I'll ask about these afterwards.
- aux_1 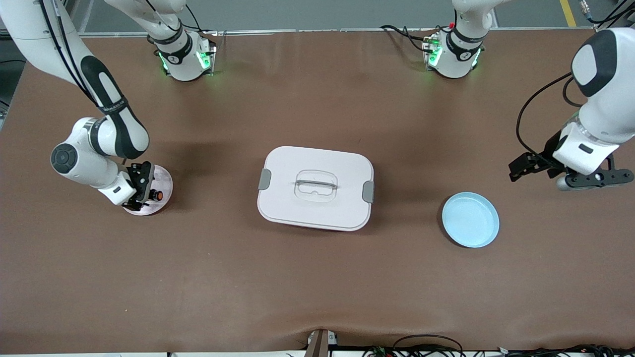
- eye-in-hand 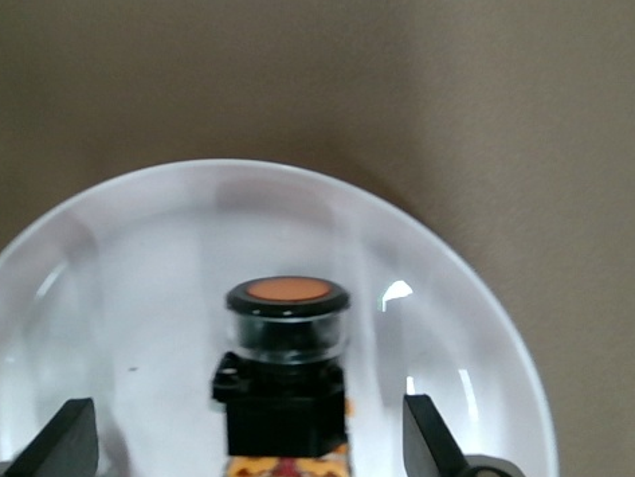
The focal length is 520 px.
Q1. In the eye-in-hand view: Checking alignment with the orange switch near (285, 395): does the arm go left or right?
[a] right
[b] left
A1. [a]

